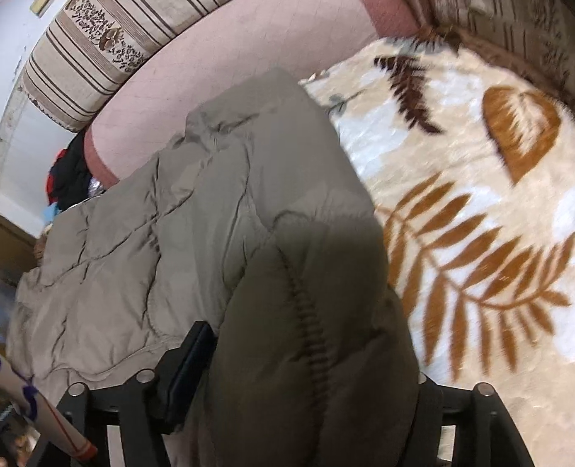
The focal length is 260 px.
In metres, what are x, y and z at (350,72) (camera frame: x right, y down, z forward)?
(0.094, -0.243, 0.318)

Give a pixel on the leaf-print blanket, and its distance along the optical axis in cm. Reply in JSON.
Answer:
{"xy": [491, 230], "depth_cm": 13.4}

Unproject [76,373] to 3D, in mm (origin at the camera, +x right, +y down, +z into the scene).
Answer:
(-138, 87, 103)

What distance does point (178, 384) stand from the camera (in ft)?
0.21

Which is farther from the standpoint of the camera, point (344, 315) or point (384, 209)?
point (384, 209)

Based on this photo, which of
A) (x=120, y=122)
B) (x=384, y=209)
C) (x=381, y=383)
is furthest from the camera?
(x=120, y=122)

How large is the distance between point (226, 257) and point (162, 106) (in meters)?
0.45

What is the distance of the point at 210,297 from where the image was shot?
107 mm

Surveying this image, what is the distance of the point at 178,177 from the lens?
159mm

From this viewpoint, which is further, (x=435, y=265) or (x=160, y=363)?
(x=435, y=265)

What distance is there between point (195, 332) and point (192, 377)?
0.02 m

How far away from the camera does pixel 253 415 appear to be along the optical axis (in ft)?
0.20

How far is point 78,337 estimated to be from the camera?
117 mm

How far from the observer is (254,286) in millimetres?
89

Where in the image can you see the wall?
(8, 42)

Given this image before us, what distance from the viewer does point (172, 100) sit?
40.3 centimetres

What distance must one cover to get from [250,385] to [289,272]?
41mm

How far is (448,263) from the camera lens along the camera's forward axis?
0.14m

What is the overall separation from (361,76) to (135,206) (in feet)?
1.05
